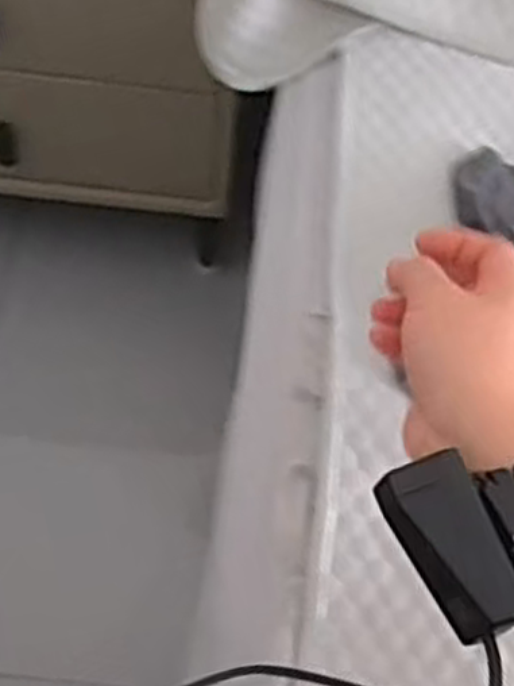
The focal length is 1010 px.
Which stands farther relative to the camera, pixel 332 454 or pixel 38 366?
pixel 38 366

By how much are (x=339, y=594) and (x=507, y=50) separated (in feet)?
1.425

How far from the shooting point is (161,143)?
110.0 centimetres

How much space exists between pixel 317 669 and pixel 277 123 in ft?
1.381

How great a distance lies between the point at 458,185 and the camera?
68.9cm

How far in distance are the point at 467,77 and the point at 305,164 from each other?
0.464 ft

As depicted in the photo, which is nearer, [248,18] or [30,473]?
[248,18]

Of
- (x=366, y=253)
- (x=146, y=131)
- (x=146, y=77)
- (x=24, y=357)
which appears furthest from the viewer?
(x=24, y=357)

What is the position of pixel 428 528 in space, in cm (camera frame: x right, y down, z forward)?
(6.3, 6.9, 37.0)

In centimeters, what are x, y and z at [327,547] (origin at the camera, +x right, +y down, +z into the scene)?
(4.0, 11.6, 56.4)

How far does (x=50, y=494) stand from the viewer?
1166 mm

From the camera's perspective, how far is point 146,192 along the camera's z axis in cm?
113.4

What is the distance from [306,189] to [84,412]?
583 millimetres

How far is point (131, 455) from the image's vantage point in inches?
47.41

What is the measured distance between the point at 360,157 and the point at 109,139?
1.514 feet

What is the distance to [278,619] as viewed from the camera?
0.552 metres

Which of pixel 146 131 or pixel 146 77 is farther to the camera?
pixel 146 131

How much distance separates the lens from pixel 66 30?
0.951m

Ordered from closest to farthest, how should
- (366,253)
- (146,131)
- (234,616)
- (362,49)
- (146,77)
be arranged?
(234,616) < (366,253) < (362,49) < (146,77) < (146,131)

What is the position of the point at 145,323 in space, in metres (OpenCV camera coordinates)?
(-0.137, -0.023, 1.239)

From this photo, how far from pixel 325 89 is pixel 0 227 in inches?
25.06

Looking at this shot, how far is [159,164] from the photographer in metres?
1.113

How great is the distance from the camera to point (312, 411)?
60.1cm
